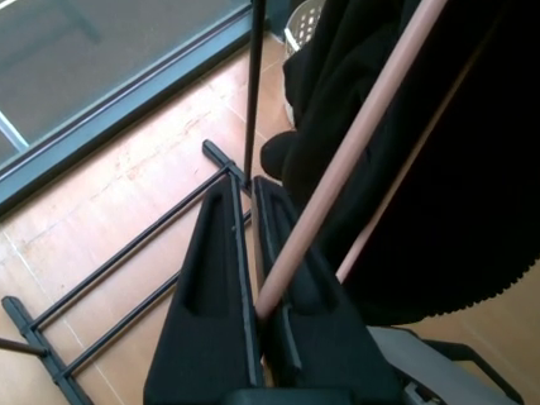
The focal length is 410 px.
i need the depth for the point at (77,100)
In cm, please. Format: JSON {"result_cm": 125.9}
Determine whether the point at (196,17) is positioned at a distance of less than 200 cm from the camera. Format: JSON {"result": true}
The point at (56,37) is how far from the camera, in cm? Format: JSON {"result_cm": 105.9}
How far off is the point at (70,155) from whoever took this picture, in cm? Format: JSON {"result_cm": 123.6}
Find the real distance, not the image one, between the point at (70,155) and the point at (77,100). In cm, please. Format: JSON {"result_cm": 18.0}
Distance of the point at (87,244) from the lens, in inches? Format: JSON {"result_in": 45.7}
